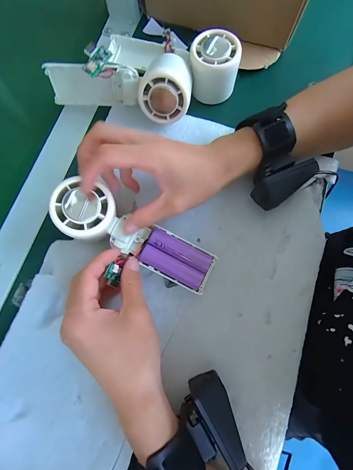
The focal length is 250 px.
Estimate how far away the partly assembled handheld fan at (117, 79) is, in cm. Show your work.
Edges: (41, 67), (191, 95)
Real size ≈ 17.4 cm
Size in the image = sqrt((191 - 41)^2 + (95 - 67)^2) = 153 px
Distance = focal length * real size / size in the image = 250 * 17.4 / 153 = 28.4 cm
